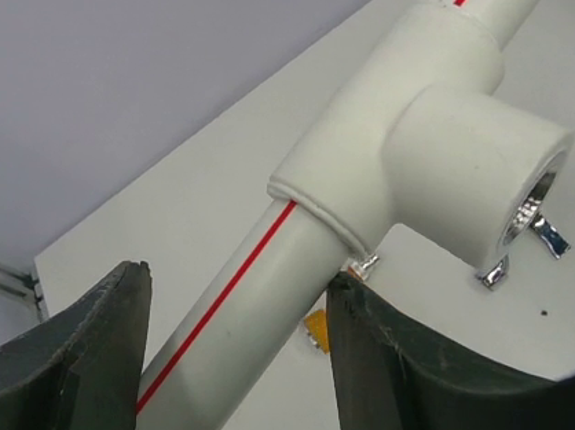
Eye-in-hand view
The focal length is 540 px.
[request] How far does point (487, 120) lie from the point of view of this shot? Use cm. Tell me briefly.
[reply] Point (487, 120) is at a depth of 12.2 cm.
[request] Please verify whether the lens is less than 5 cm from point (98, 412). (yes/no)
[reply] no
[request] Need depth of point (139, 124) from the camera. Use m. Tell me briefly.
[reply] Point (139, 124) appears at a camera distance of 0.648 m.
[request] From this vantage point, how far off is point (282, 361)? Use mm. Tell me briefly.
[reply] The camera is separated from point (282, 361) by 526 mm.
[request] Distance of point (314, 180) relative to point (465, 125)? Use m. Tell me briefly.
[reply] From point (465, 125) to point (314, 180) it is 0.036 m.
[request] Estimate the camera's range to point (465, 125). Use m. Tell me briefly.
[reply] Point (465, 125) has a depth from the camera of 0.122 m.
